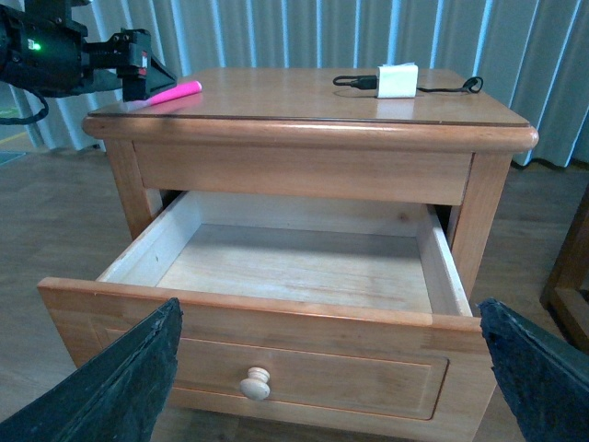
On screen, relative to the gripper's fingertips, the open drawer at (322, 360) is lower.
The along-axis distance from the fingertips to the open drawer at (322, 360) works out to 12 cm.
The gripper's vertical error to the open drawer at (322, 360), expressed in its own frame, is 17 cm down.
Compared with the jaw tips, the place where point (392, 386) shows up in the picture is lower.
